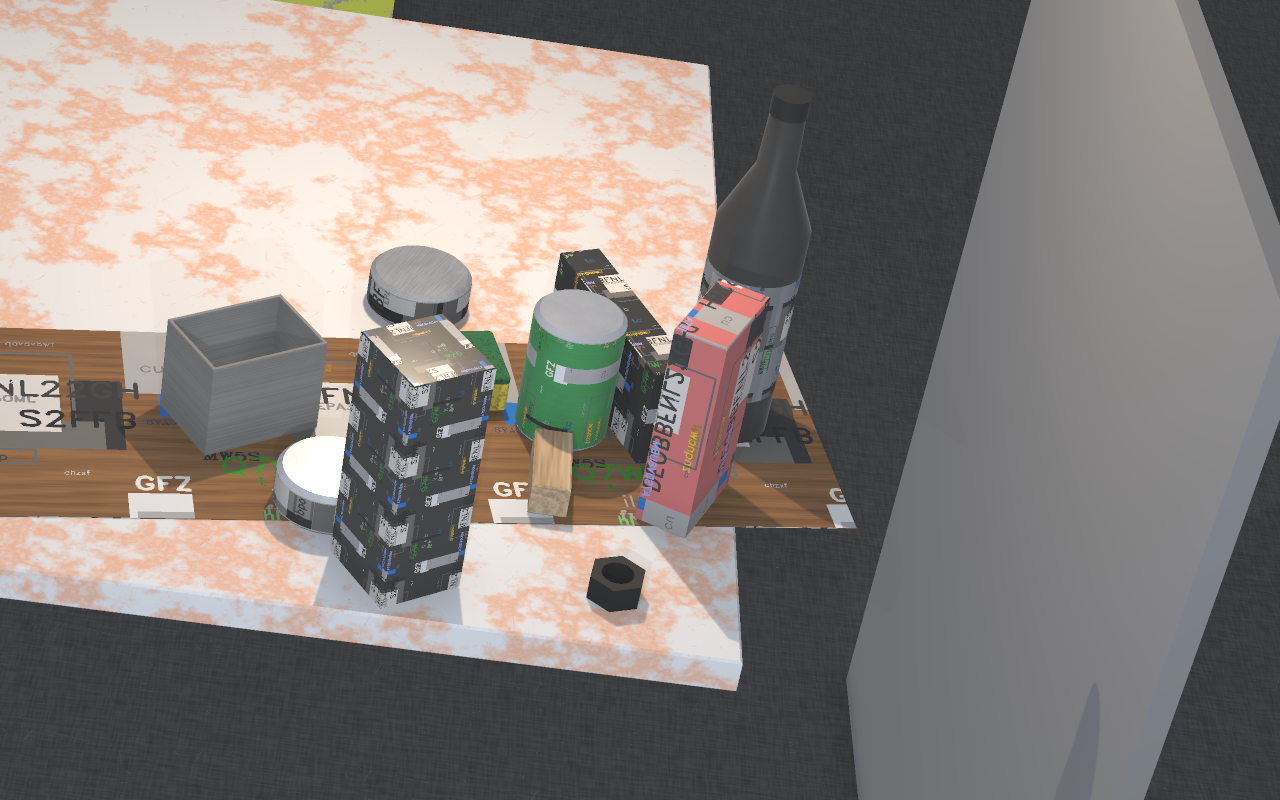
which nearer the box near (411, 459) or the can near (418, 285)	The box
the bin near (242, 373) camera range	2.20 m
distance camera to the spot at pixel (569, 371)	2.26 m
